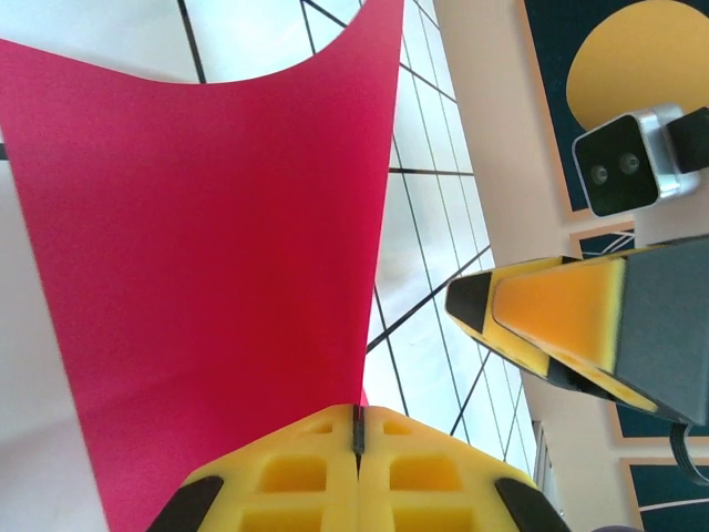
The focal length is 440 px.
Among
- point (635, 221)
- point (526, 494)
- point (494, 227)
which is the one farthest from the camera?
point (494, 227)

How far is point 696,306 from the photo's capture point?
0.134 meters

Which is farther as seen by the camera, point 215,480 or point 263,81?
point 263,81

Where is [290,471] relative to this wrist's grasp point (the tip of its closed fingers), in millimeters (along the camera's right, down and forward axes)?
(-12, 0, -21)

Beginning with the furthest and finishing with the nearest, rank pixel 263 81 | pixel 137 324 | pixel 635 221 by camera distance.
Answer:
pixel 635 221, pixel 263 81, pixel 137 324

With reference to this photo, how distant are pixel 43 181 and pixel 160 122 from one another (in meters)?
0.043

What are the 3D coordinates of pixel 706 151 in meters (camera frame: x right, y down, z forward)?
(0.140, -0.046, 0.172)

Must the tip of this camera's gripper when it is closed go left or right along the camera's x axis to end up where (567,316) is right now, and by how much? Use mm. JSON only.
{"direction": "right", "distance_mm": 66}

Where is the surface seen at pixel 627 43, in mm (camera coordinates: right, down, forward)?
(361, -295, 569)

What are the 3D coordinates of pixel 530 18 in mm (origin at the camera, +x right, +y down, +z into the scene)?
(249, -351, 609)

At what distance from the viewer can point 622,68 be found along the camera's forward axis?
1.890 ft

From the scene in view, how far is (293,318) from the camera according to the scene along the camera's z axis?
0.157m

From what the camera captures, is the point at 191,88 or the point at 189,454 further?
the point at 191,88

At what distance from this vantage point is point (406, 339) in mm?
285

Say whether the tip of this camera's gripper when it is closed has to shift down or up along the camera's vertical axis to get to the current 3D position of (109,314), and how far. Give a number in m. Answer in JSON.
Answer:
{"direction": "up", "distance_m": 0.022}

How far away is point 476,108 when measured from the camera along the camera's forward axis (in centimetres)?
63.9

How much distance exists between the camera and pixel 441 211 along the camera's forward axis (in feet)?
1.384

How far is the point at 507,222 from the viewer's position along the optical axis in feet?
2.129

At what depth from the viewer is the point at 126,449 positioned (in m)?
0.112

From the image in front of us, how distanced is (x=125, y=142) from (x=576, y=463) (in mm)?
773

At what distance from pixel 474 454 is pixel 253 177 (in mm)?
123

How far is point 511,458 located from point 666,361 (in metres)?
0.399

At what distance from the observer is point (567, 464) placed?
68.5cm

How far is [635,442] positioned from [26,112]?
0.788m

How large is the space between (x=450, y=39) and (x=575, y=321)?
2.035ft

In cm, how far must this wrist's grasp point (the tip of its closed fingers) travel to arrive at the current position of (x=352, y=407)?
0.8

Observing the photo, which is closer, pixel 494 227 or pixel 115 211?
pixel 115 211
